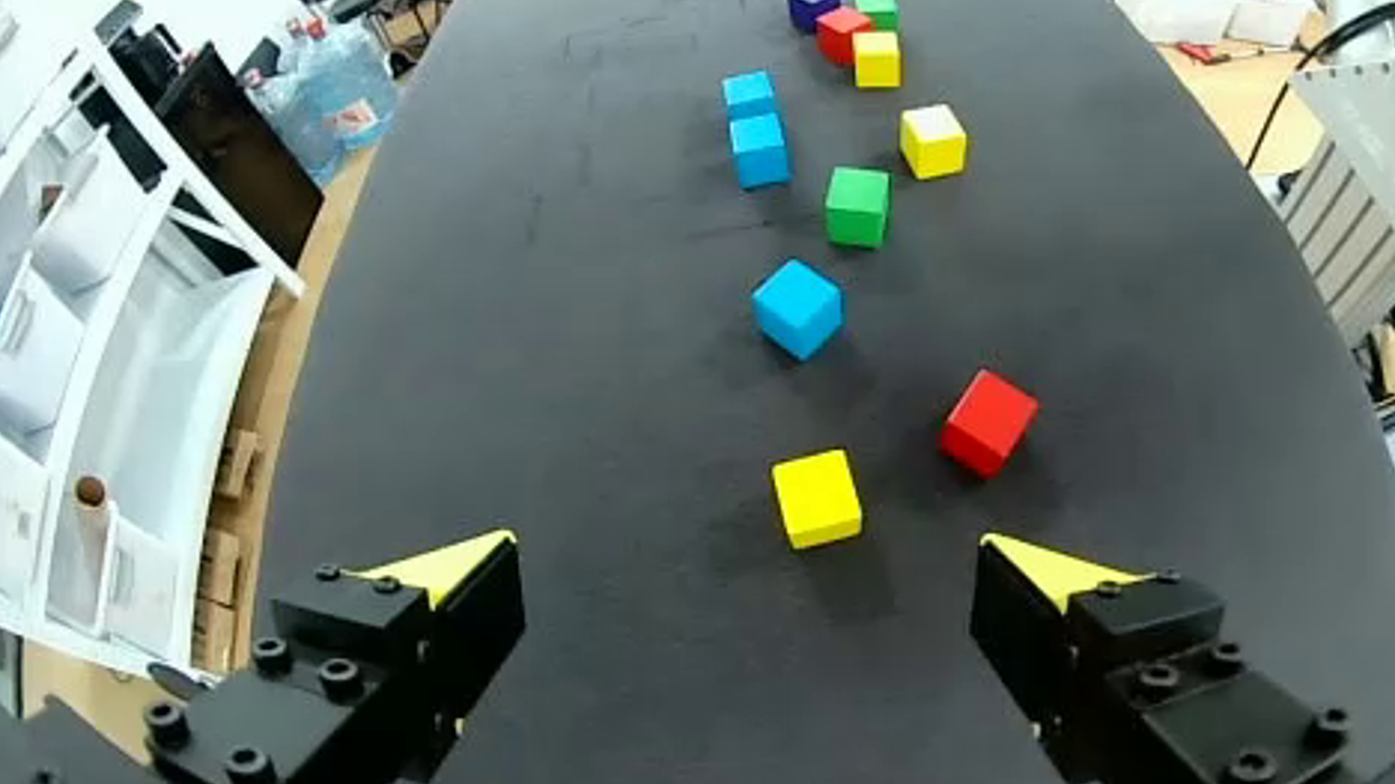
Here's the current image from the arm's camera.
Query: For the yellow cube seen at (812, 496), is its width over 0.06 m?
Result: No.
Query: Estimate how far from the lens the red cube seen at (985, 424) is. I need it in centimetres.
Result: 24.6 cm.
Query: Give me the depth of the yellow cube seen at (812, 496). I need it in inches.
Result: 9.6 in.
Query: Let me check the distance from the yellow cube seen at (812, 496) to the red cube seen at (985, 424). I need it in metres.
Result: 0.078 m.
